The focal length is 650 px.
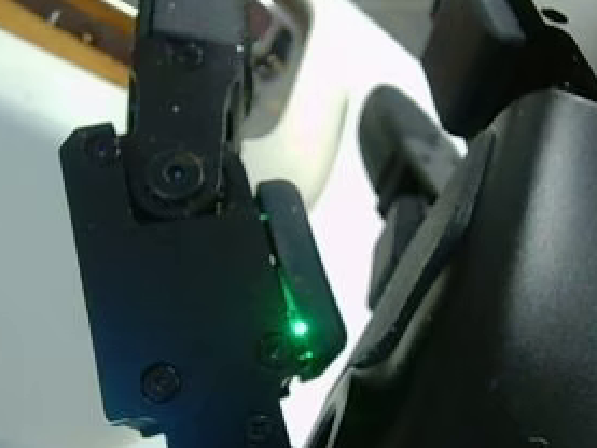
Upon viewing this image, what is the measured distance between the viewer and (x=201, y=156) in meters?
0.082

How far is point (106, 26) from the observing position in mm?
184

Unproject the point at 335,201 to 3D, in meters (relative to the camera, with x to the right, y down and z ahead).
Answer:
(0.023, -0.014, 0.409)

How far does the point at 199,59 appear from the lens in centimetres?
8.5

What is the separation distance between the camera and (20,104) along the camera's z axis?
0.460 ft

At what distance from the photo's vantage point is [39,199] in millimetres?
153

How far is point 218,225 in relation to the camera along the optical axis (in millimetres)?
80

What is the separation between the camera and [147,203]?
0.263 ft

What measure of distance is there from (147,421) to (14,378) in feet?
0.488

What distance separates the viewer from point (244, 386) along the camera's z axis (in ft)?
0.246

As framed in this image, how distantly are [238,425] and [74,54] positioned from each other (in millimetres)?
137

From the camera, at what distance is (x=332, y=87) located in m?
0.188

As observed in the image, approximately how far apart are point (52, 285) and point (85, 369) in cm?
3.6

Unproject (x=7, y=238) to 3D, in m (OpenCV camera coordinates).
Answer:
(-0.071, 0.004, 0.163)

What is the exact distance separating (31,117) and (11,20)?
0.047 m

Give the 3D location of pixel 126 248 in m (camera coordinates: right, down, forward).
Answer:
(-0.021, 0.003, 0.079)
